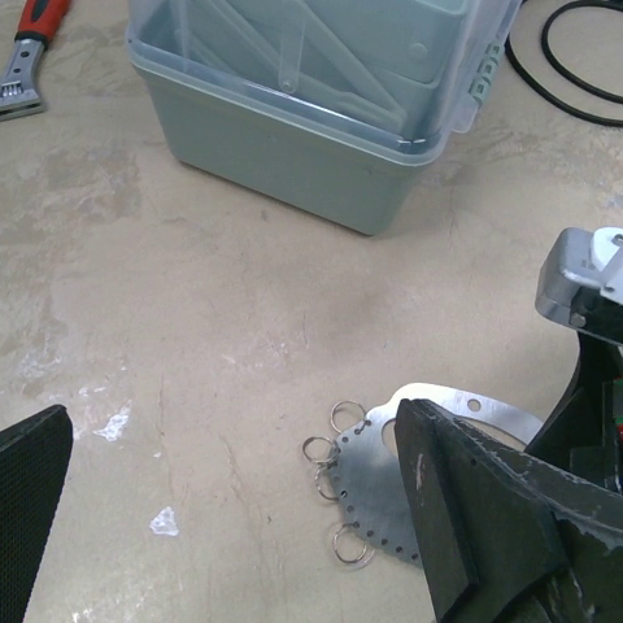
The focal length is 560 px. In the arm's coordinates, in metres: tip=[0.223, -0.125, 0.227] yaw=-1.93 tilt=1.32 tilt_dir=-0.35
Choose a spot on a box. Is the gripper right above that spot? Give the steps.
Box: at (314, 94)
Going straight down, the gripper lands at: (253, 517)
Gap right in the image ≈ 0.033 m
Gap up in the image ≈ 0.214 m
Image right, in the arm's axes = (cos(yaw), sin(yaw)) = (cos(-1.93), sin(-1.93)) = (-0.352, -0.936)
Image up, in the arm's axes = (-sin(yaw), cos(yaw)) = (0.936, -0.352)
Move = gap right * image right + gap up * image up = 0.033 * (-0.352, -0.936) + 0.214 * (0.936, -0.352) = (0.189, -0.106) m
Target = tip + move = (0.223, -0.125) + (0.189, -0.106) = (0.412, -0.231) m
Distance to move = sqrt(0.189^2 + (-0.106)^2) = 0.217 m
Lined up (within 0.02 m)? 0.217 >= 0.02, so no
